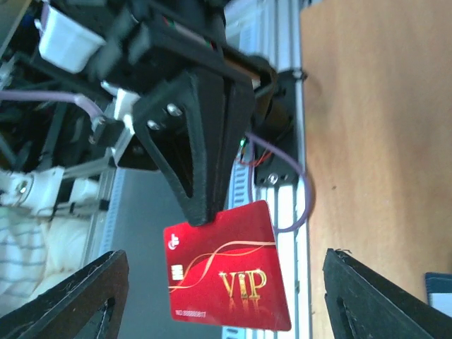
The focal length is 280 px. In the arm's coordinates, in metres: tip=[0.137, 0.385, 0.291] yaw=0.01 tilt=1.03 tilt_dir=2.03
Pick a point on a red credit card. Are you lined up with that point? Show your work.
Red credit card: at (224, 278)
Going straight down, the gripper lands at: (264, 271)
Gap right in the image ≈ -0.024 m
Gap up in the image ≈ -0.002 m
Image right, in the arm's axes = (cos(yaw), sin(yaw)) = (cos(0.01), sin(0.01)) = (1.000, 0.010)
Image up, in the arm's axes = (-sin(yaw), cos(yaw)) = (-0.010, 1.000)
Move = gap right × image right + gap up × image up = -0.024 × (1.000, 0.010) + (-0.002) × (-0.010, 1.000) = (-0.024, -0.002) m
New position = tip + move = (0.137, 0.385) + (-0.024, -0.002) = (0.113, 0.383) m
Length of the move = √((-0.024)² + (-0.002)²) = 0.024 m
Lined up (within 0.02 m)? 0.024 ≥ 0.02, so no
